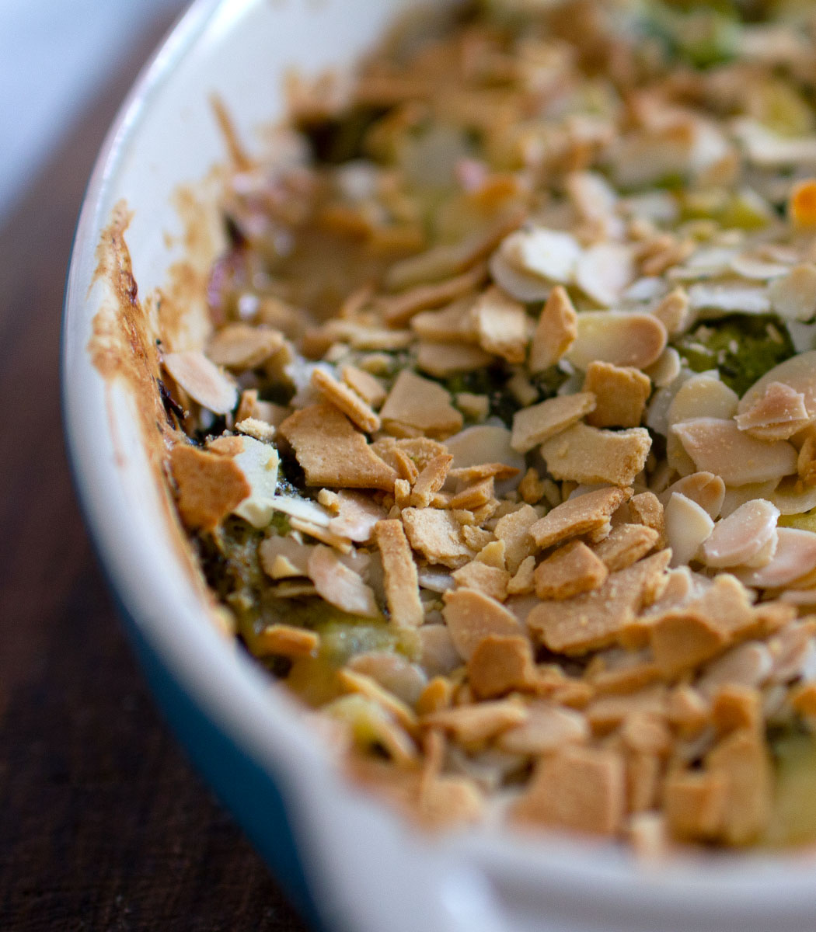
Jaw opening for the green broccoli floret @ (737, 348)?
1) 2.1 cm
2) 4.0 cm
1

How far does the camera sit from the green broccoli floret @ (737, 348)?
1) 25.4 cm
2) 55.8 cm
1

